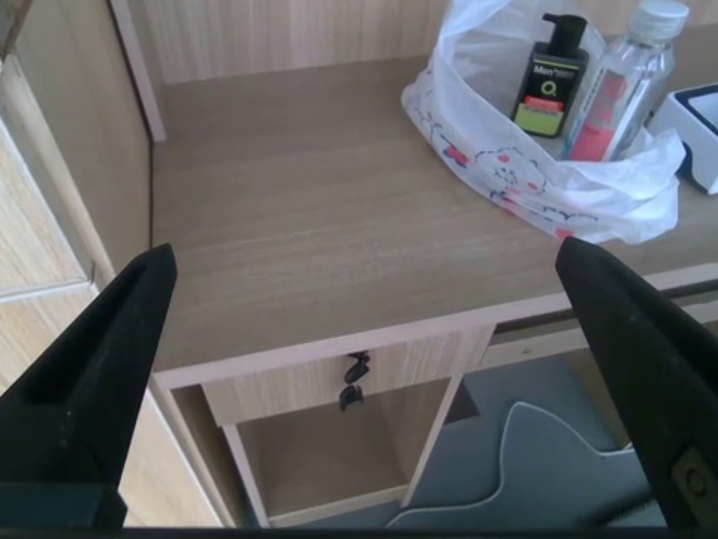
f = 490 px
Relative to the camera, the spot at (404, 177) sits at a depth of 21.7 inches.
The direct distance between the spot at (596, 84) and the shopping bag @ (476, 128) works out to 4.2 inches.
Of the two, the shopping bag @ (476, 128) and the spot at (103, 60), the farther is the shopping bag @ (476, 128).
